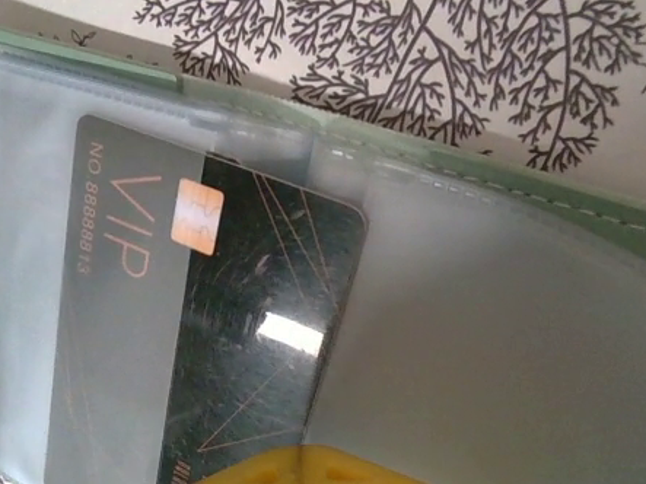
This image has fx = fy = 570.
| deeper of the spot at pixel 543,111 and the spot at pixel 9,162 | the spot at pixel 9,162 |
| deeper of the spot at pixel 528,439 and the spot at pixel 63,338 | the spot at pixel 63,338 |
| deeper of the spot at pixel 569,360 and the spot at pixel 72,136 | the spot at pixel 72,136 |
